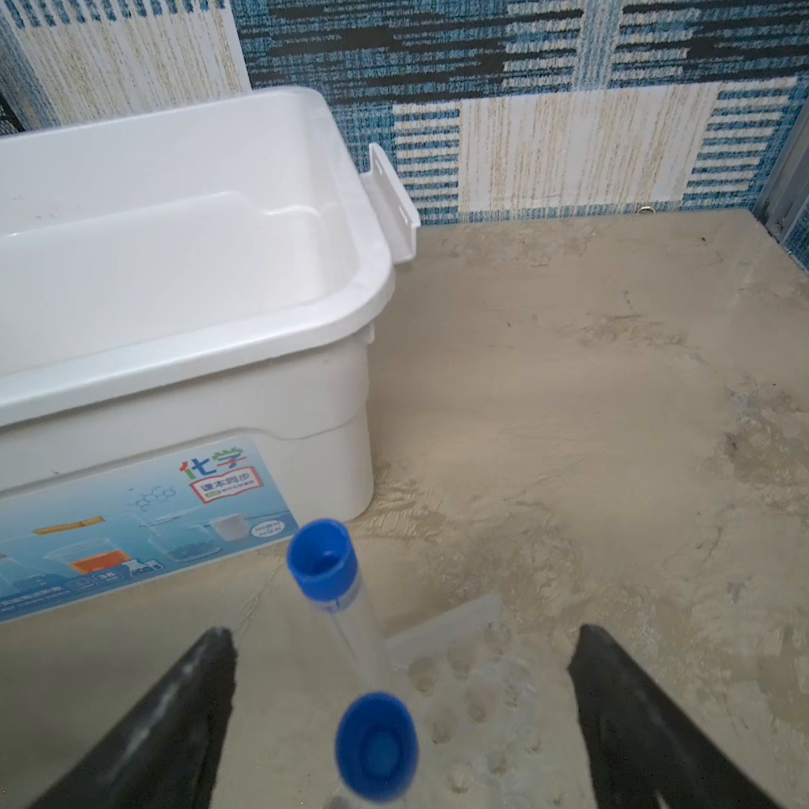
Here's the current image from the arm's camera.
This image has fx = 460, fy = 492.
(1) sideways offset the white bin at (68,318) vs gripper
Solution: Left by 250 mm.
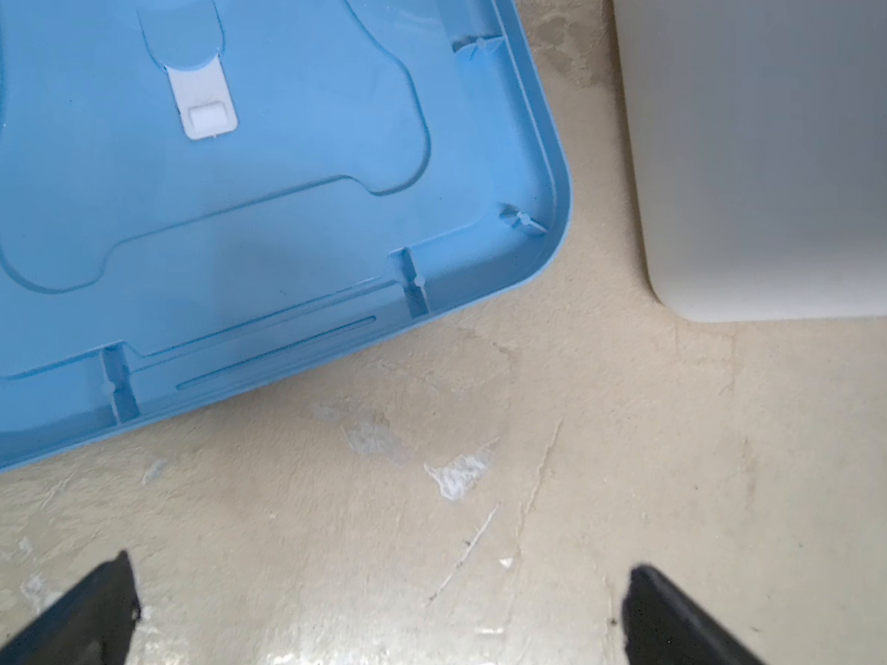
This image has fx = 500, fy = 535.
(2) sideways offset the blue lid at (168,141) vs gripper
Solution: Left by 72 mm.
